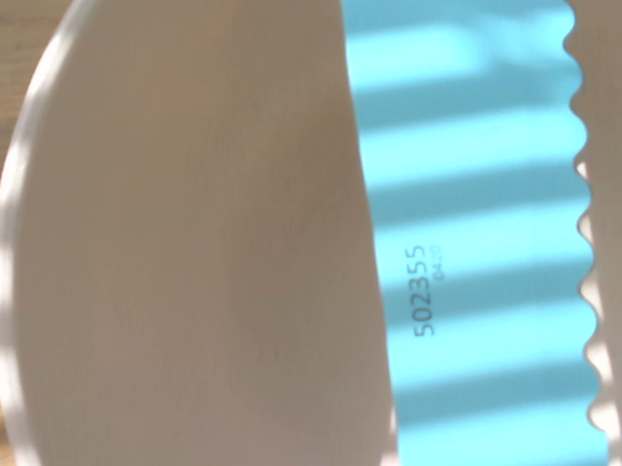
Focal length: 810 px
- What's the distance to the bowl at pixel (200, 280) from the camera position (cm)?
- It's roughly 20.3cm from the lens.
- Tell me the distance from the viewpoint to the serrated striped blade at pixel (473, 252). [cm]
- Approximately 13.7cm.
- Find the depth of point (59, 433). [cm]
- 14.5cm.
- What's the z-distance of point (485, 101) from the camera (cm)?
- Roughly 14.1cm from the viewpoint.
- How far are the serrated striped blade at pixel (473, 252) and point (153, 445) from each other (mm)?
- 86mm or so.
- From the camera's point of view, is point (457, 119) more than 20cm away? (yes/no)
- No.
